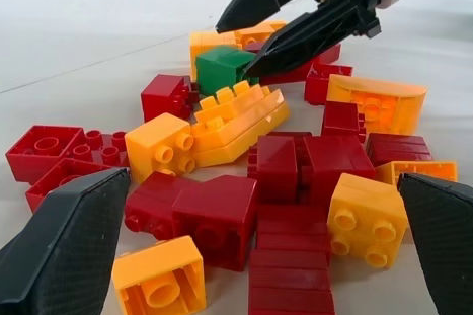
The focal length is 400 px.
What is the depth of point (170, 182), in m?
0.19
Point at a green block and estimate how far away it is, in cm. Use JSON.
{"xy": [222, 64], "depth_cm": 27.5}
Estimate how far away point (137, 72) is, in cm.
35.0
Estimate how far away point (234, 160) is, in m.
0.24
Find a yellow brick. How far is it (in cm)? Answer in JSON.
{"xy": [369, 219], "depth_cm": 15.9}
